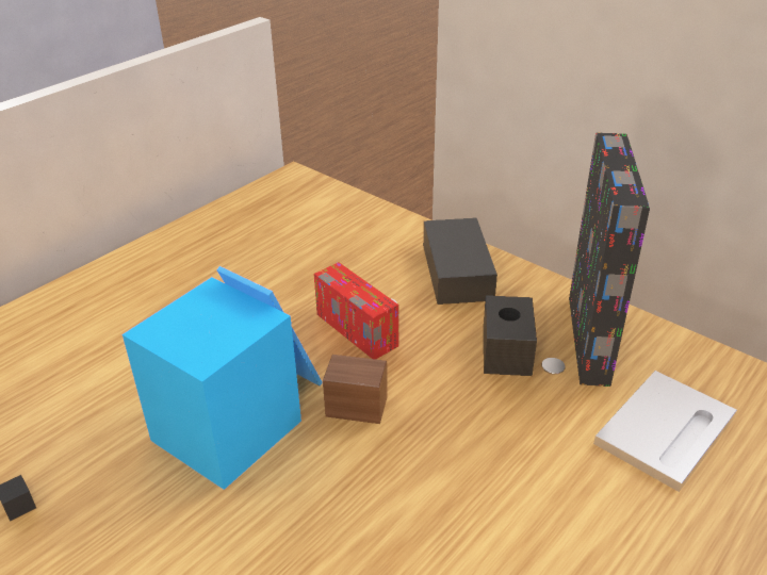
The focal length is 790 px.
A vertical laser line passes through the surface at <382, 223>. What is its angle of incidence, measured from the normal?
0°

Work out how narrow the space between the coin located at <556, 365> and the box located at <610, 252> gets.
12mm

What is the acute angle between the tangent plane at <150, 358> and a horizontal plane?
89°

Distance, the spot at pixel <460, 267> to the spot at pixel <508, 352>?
138mm

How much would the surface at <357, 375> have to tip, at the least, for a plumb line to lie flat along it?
90°

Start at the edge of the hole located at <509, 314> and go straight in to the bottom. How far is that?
12mm

